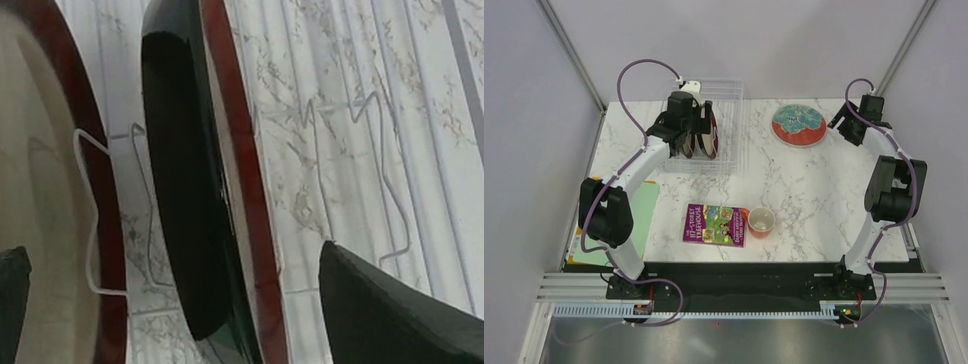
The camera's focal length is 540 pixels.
### how far past the cream-centred plate at <25, 234> is the dish rack at <378, 66>, depth-wise
(A) 12.7 inches
(B) 6.8 inches
(C) 3.6 inches
B

### Distance of the dish rack at <378, 66> relative to the cream-centred plate at <25, 234>?
(A) 19.7 inches
(B) 68.5 inches
(C) 36.7 inches
(D) 10.5 inches
D

### Work out which of the spot at <1, 307> and the spot at <230, 359> is closer to the camera.
(A) the spot at <1, 307>
(B) the spot at <230, 359>
A

### Camera-to-spot at <389, 100> range?
(A) 7.4 inches
(B) 15.0 inches
B

